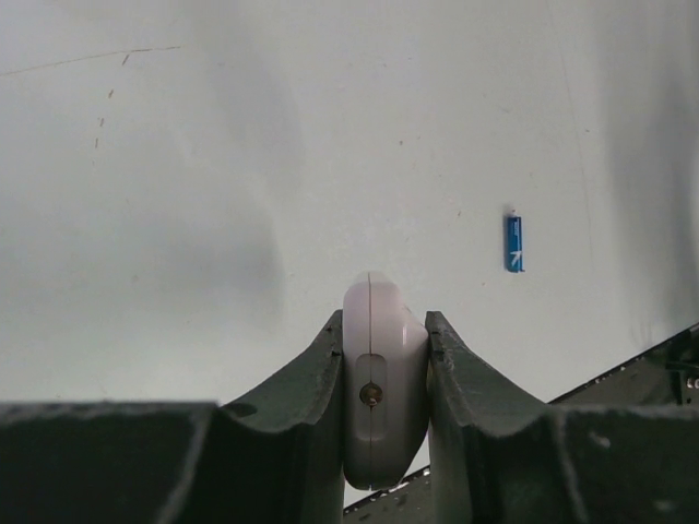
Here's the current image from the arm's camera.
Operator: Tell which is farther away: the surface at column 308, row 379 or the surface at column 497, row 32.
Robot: surface at column 497, row 32
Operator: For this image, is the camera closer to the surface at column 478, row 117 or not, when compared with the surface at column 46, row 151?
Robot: no
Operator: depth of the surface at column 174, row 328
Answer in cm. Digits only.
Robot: 27.8
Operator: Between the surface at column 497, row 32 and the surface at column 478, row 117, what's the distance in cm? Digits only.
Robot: 6.3
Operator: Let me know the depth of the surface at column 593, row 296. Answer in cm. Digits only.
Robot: 38.7
